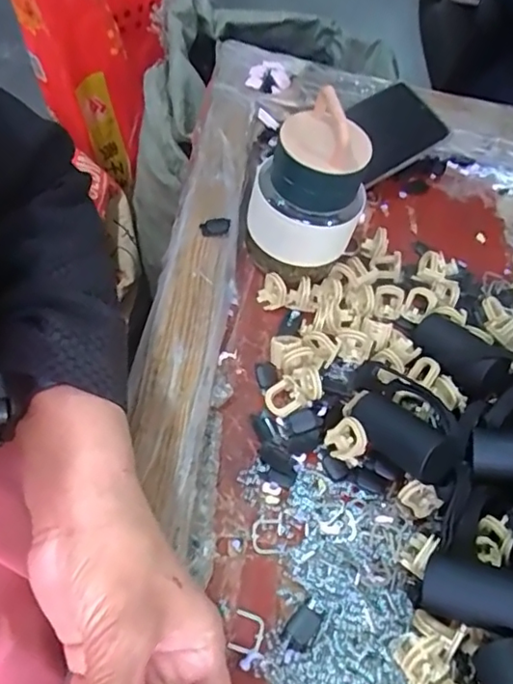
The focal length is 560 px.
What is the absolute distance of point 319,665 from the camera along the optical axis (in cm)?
28.6

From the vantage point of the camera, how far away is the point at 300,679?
28.4 centimetres

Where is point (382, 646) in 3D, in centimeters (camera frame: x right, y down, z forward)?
(6.4, 15.5, 29.0)

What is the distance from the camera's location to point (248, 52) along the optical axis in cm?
57.0

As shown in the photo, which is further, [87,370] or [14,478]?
[14,478]

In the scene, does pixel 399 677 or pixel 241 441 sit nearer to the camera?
pixel 399 677

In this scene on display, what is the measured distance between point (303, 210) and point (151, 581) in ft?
0.803

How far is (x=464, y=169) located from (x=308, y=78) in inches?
6.94

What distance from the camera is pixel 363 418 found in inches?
13.53

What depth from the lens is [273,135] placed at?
1.682 ft

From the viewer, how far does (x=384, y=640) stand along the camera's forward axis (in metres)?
0.292

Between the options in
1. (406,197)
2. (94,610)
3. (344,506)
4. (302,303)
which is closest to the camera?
(94,610)

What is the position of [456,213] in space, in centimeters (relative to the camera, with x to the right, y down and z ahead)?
(18.3, -11.8, 51.0)

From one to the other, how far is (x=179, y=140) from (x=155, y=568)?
0.645 meters

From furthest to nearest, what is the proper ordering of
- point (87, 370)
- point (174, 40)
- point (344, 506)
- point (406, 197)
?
point (174, 40) > point (406, 197) > point (344, 506) > point (87, 370)

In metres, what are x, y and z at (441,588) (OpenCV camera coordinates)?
(0.095, 0.127, 0.290)

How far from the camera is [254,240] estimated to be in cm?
41.1

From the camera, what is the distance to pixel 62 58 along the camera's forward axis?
84.3 cm

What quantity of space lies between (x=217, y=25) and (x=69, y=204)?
730 millimetres

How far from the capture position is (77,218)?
0.970ft

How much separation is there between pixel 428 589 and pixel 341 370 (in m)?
0.148

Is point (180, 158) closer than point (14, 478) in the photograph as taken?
No

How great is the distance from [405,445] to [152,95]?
0.684 m
